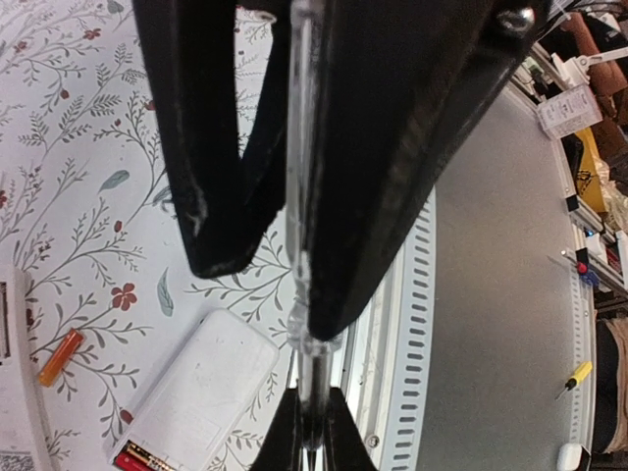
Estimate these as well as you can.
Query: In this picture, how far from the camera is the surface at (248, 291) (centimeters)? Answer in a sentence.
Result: Seen from the camera, the surface at (248, 291) lies at a depth of 22.8 cm.
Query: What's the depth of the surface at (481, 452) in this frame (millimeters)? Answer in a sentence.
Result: Relative to the camera, the surface at (481, 452) sits at a depth of 259 mm.
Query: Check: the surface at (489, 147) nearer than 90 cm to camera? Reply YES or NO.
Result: YES
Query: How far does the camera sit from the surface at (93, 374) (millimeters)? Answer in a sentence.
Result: Along the camera's viewing axis, the surface at (93, 374) is 166 mm out.
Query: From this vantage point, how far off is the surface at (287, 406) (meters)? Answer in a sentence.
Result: The surface at (287, 406) lies at roughly 0.079 m from the camera.
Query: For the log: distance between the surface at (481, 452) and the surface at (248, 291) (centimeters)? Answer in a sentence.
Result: The surface at (481, 452) and the surface at (248, 291) sit about 28.6 cm from each other.
